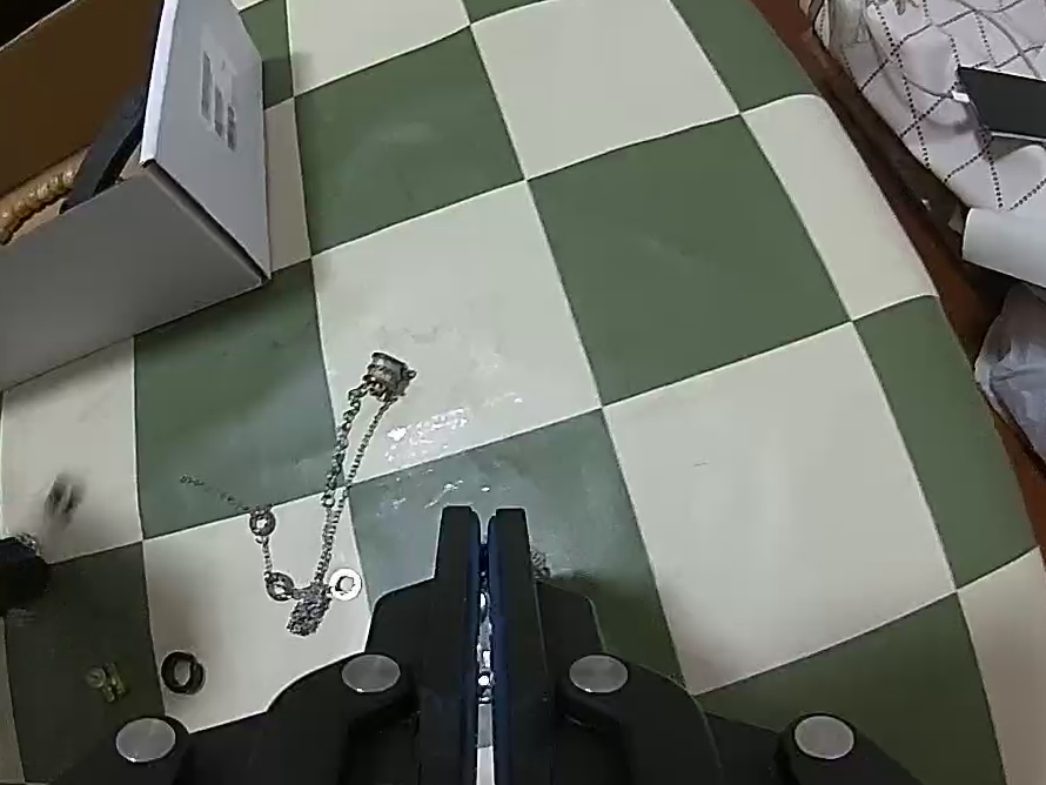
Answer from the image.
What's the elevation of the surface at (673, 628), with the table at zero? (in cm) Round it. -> Its height is 0 centimeters.
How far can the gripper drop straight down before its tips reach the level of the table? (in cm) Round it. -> The drop is 6 centimeters.
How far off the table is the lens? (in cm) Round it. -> The camera is at 19 centimeters.
